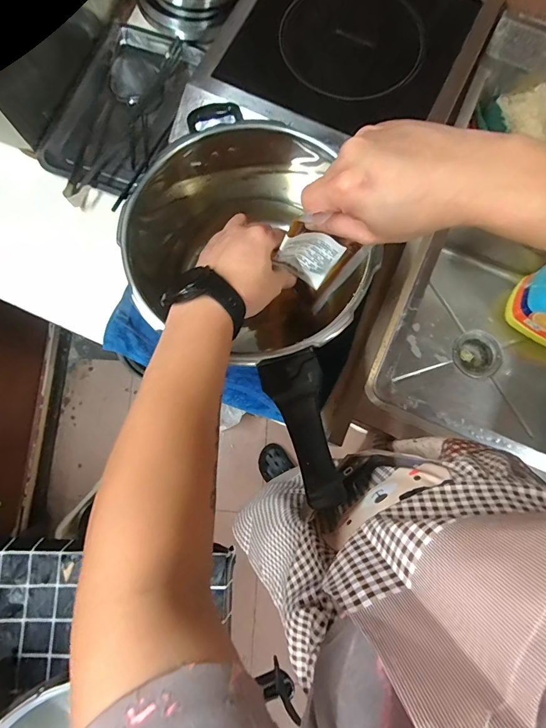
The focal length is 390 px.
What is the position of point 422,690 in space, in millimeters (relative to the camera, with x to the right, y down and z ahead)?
(66, 143, 169)

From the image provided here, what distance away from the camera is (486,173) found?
0.241 meters

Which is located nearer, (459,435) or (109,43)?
(459,435)

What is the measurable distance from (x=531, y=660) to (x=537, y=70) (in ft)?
2.582

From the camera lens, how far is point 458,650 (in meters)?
0.183

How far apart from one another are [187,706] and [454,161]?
32.2 cm

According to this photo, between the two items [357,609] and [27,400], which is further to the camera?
[27,400]

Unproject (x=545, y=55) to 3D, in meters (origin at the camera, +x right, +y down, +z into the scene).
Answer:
(0.414, -0.469, 0.587)

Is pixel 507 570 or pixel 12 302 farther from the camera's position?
pixel 12 302

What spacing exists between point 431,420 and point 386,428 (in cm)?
7.5

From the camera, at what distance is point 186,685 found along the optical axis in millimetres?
168

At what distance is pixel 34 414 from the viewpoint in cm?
123.8

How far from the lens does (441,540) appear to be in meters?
0.226

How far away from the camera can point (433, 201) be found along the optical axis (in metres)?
0.250

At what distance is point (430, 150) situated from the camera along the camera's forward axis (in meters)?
0.247

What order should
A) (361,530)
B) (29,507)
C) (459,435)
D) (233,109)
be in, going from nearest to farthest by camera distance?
1. (361,530)
2. (233,109)
3. (459,435)
4. (29,507)

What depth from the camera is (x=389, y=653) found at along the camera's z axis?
0.190 metres

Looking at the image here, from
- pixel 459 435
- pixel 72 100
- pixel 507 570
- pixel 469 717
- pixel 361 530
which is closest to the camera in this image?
pixel 469 717

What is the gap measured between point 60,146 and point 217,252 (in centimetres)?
48.4

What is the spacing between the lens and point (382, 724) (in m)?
0.165

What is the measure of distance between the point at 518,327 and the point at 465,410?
0.220m

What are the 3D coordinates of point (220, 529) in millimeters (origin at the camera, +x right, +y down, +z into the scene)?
(-160, 502, 1171)

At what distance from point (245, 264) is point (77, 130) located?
517 mm
